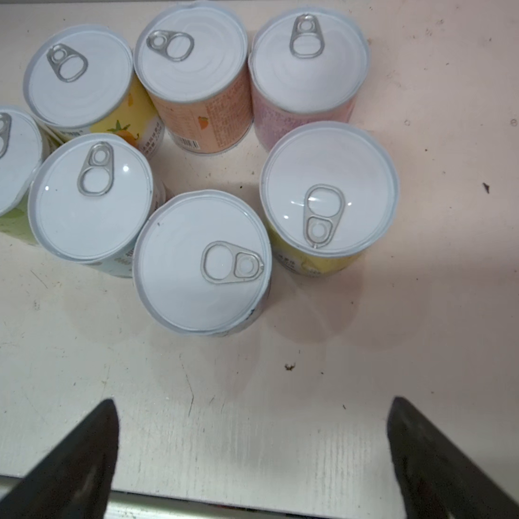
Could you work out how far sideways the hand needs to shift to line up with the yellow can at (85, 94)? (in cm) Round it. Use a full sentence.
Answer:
The left/right displacement of the yellow can at (85, 94) relative to the tool tip is 10 cm to the left.
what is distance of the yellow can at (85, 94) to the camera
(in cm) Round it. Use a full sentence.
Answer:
The distance between the lens and the yellow can at (85, 94) is 20 cm.
